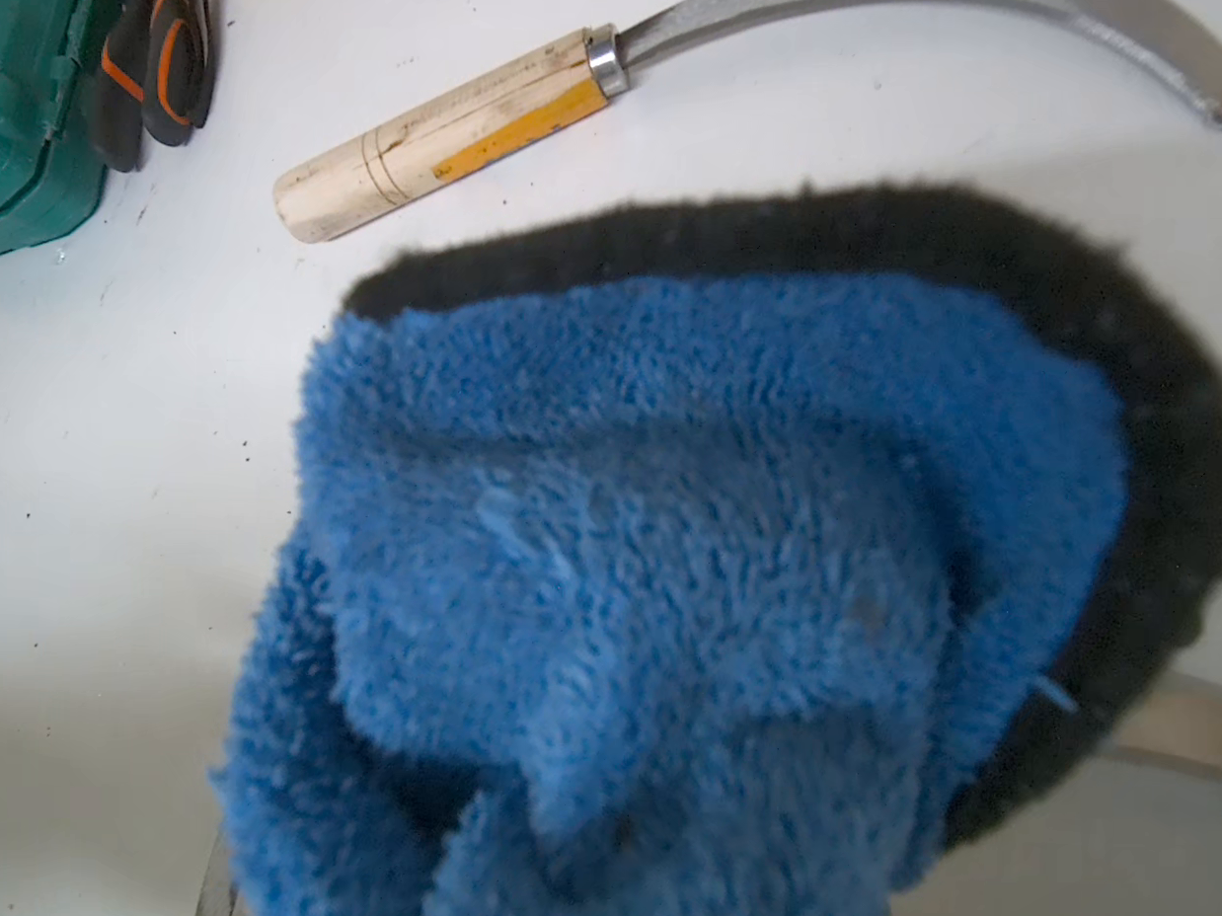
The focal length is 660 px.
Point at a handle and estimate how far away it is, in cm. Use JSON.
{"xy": [546, 91], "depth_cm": 21.7}
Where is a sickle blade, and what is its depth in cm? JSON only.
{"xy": [657, 37], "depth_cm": 21.8}
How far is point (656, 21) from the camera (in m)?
0.220
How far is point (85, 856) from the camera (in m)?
0.248
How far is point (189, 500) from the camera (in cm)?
26.6
